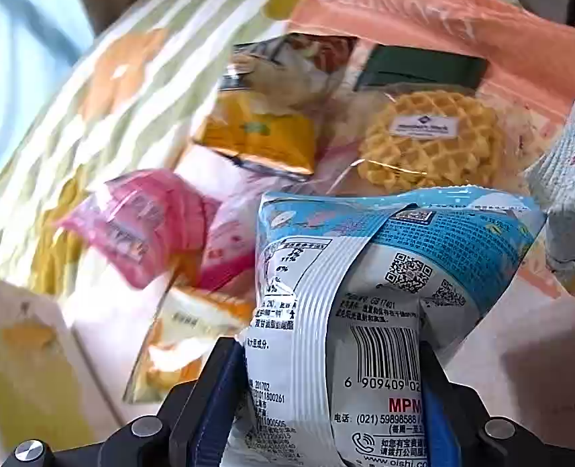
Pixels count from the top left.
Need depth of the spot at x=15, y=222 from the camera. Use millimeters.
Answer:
874
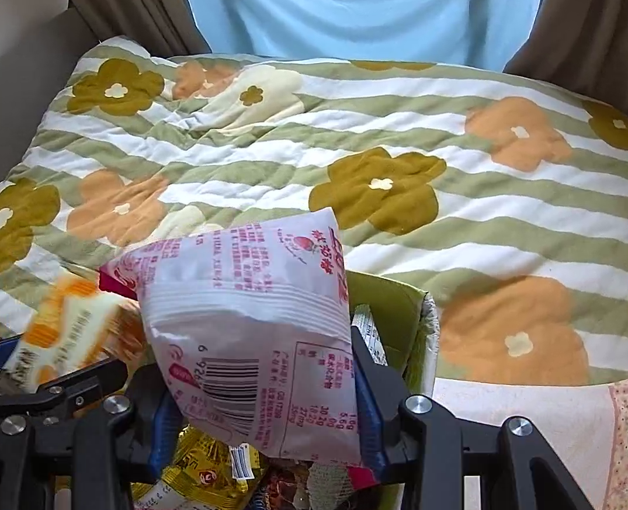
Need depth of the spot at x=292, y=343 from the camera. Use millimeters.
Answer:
83
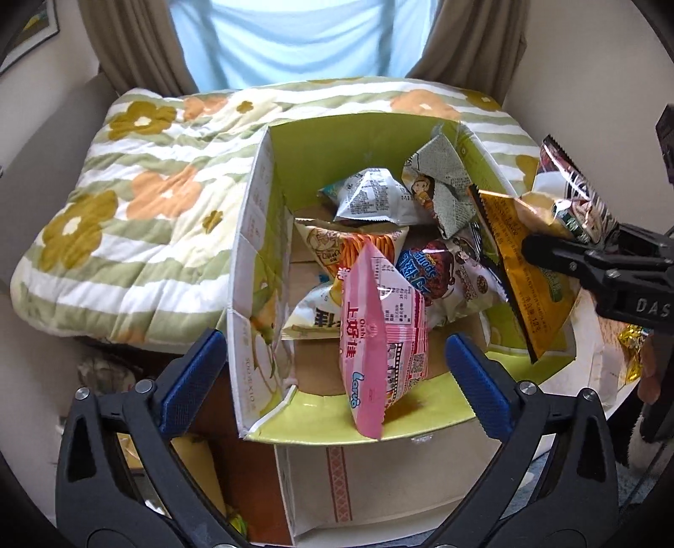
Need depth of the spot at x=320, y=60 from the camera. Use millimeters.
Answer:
1082
